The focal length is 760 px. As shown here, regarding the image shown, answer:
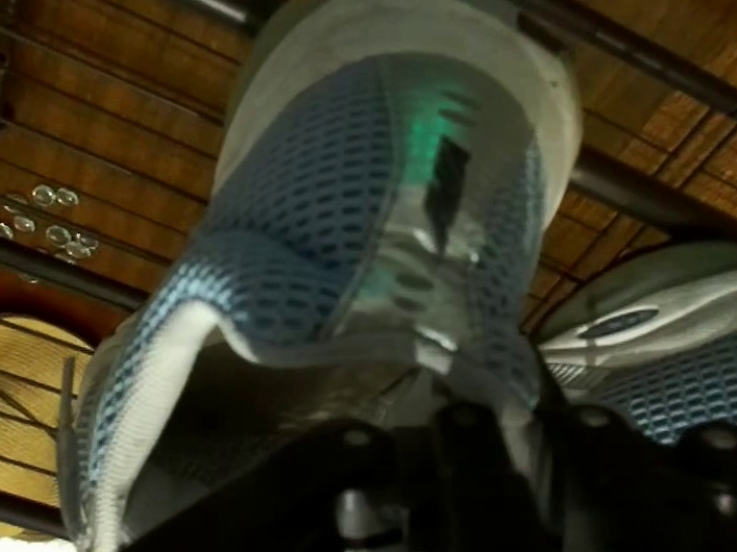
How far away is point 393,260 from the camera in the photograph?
14.0 centimetres

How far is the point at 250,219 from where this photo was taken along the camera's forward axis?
150mm

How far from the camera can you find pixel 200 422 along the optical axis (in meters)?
0.177

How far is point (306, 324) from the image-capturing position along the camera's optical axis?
13.4cm

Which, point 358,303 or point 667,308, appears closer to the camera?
point 358,303

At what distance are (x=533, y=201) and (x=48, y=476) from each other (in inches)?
26.67

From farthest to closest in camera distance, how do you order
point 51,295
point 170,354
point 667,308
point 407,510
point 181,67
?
point 51,295 > point 181,67 > point 667,308 > point 170,354 > point 407,510

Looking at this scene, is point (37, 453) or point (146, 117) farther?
point (37, 453)

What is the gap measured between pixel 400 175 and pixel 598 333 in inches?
4.94

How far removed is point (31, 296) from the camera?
27.35 inches

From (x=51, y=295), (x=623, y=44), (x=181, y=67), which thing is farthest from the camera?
(x=51, y=295)

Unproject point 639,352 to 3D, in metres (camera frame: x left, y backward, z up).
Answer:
(-0.082, -0.234, -0.023)

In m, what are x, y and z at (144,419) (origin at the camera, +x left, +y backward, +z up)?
(0.044, -0.149, -0.028)

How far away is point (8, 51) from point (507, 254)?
505mm

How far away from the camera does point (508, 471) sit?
105 mm

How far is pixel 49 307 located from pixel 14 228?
89 millimetres

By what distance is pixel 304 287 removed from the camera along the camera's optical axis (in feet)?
0.445

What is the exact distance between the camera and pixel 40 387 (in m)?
0.697

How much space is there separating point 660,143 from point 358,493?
530 mm

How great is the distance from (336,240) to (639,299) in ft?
0.437

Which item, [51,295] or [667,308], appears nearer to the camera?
[667,308]

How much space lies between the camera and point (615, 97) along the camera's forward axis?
0.558m

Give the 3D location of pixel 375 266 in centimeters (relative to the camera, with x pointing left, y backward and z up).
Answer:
(-0.1, -13.9, 0.2)
